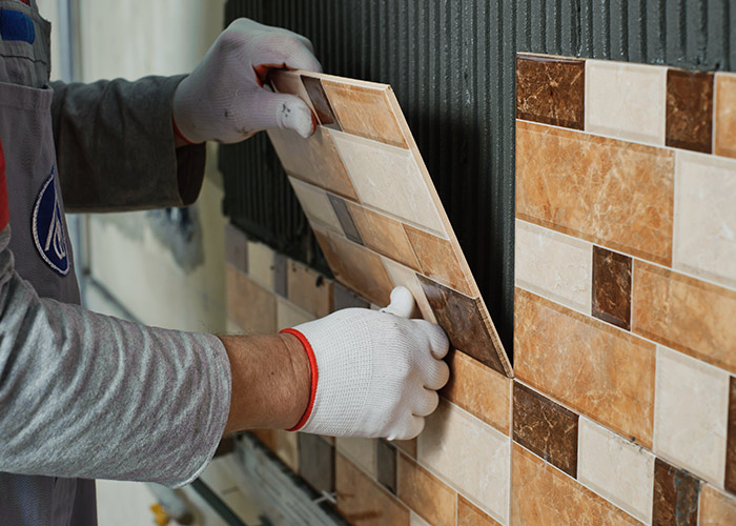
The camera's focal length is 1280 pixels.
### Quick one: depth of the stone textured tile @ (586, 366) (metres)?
Roughly 0.902 meters.

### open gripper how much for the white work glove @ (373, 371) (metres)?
roughly 0.117 meters

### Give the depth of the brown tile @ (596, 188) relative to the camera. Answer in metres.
The depth is 0.859 meters.

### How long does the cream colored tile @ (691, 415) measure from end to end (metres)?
Around 0.084 meters, longest side.

